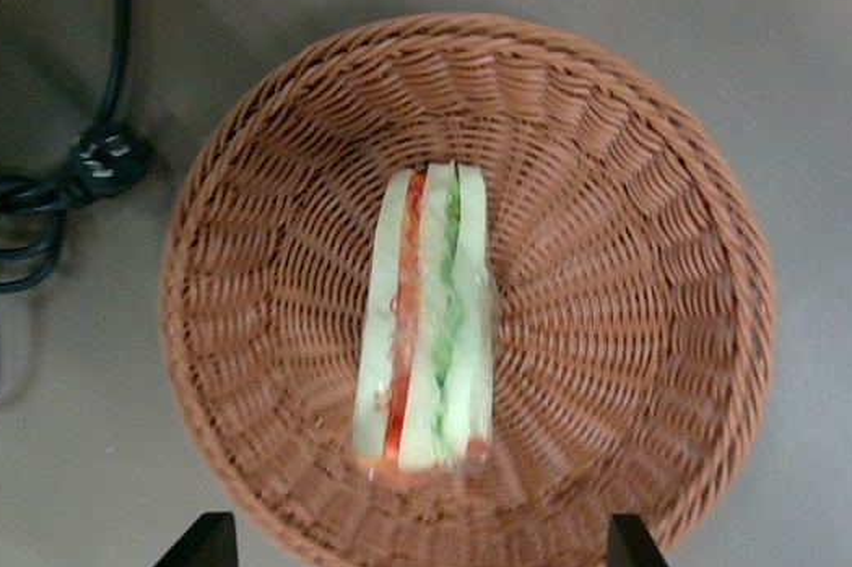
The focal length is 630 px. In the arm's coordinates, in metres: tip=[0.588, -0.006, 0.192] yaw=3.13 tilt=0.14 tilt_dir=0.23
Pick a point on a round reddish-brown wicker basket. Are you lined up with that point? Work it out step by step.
Round reddish-brown wicker basket: at (633, 330)
Going straight down, the gripper lands at: (486, 376)
Gap right in the picture ≈ 0.071 m
Gap up in the picture ≈ 0.013 m
Picture right, in the arm's axes = (cos(yaw), sin(yaw)) = (cos(3.13), sin(3.13)) = (-1.000, 0.012)
Picture up, in the arm's axes = (-sin(yaw), cos(yaw)) = (-0.012, -1.000)
Move = gap right × picture right + gap up × picture up = 0.071 × (-1.000, 0.012) + 0.013 × (-0.012, -1.000) = (-0.071, -0.012) m
Goal = tip + move = (0.588, -0.006) + (-0.071, -0.012) = (0.517, -0.018) m
Length of the move = √((-0.071)² + (-0.012)²) = 0.072 m
Lined up (within 0.02 m)? 0.072 ≥ 0.02, so no
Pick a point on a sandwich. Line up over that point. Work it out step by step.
Sandwich: at (425, 327)
Going straight down, the gripper lands at: (486, 376)
Gap right in the picture ≈ -0.028 m
Gap up in the picture ≈ 0.024 m
Picture right, in the arm's axes = (cos(yaw), sin(yaw)) = (cos(3.13), sin(3.13)) = (-1.000, 0.012)
Picture up, in the arm's axes = (-sin(yaw), cos(yaw)) = (-0.012, -1.000)
Move = gap right × picture right + gap up × picture up = -0.028 × (-1.000, 0.012) + 0.024 × (-0.012, -1.000) = (0.028, -0.024) m
Goal = tip + move = (0.588, -0.006) + (0.028, -0.024) = (0.616, -0.030) m
Length of the move = √(0.028² + (-0.024)²) = 0.037 m
Lined up before moving (within 0.02 m)? 0.037 ≥ 0.02, so no
